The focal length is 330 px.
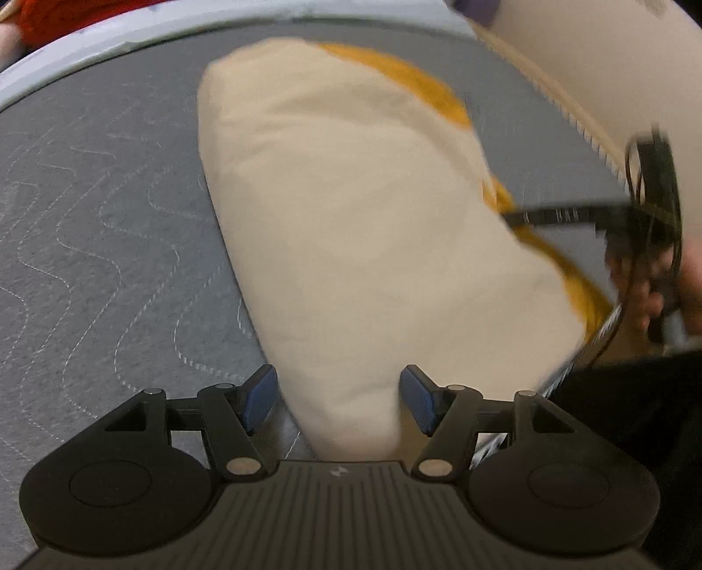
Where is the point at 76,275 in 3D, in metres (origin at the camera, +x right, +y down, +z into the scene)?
(-0.232, -0.014, 0.210)

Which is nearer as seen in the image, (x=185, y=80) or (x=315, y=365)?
(x=315, y=365)

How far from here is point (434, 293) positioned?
174 millimetres

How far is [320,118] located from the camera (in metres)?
0.19

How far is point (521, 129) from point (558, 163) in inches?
4.09

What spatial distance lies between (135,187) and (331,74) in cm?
21.4

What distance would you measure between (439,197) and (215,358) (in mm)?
188

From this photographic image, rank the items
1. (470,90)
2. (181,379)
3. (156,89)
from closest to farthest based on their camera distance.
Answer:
(181,379) → (156,89) → (470,90)

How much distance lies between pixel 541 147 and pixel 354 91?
1.743 feet

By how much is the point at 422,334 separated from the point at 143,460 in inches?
5.57

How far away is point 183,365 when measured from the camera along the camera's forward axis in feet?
0.68

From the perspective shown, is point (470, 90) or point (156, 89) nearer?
point (156, 89)

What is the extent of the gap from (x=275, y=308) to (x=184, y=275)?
121 mm

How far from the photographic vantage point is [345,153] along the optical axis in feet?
0.60

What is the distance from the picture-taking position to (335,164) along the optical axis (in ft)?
0.59

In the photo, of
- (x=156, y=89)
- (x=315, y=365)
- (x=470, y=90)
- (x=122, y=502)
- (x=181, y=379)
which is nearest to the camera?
(x=122, y=502)

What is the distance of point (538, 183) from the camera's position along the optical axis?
17.51 inches

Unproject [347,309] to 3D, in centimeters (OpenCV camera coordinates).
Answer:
(0.1, 0.9, 16.0)

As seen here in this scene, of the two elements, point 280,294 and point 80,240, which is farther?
point 80,240

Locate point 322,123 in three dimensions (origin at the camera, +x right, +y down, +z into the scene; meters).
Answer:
(-0.014, -0.107, 0.188)

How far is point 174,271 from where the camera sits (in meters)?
0.24

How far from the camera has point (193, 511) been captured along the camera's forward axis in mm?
44

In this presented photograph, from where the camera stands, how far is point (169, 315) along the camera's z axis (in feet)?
0.72
